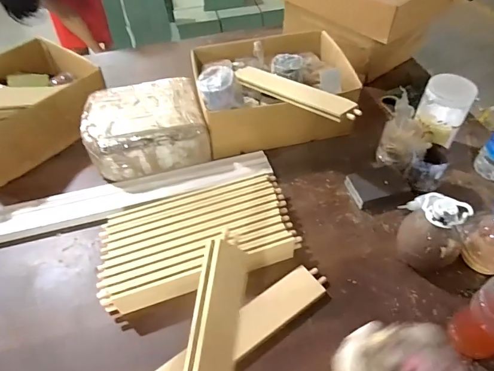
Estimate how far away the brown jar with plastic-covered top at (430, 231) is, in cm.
57.8
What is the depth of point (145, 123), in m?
0.73
